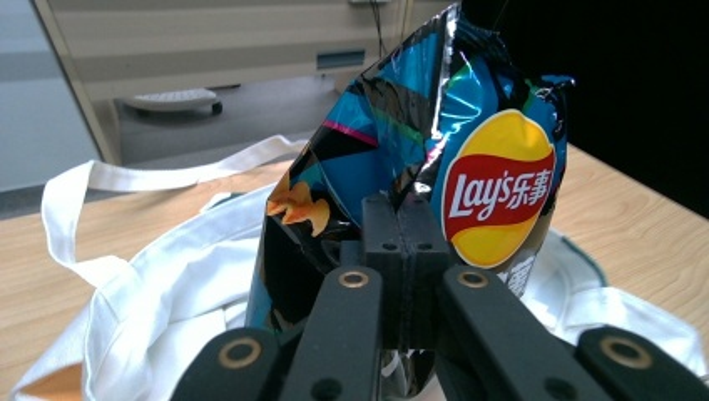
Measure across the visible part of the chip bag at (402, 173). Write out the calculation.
Actual size: about 10.5 cm
Edge pixels: (299, 155), (554, 201)
Size in pixels = sqrt((554 - 299)^2 + (201 - 155)^2) = 259 px
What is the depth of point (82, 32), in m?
1.026
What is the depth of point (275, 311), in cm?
14.3
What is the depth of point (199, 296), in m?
0.260
